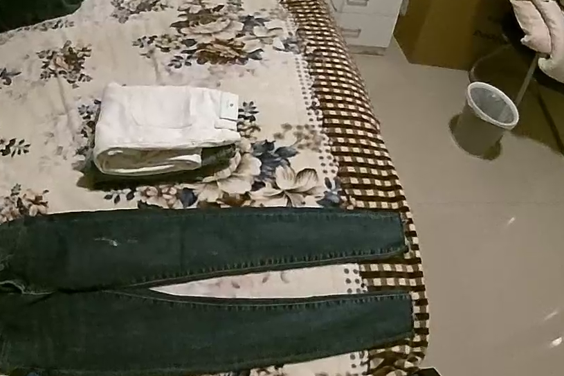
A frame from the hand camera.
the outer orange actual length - Not visible.
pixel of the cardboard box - x=441, y=7
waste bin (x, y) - x=491, y=114
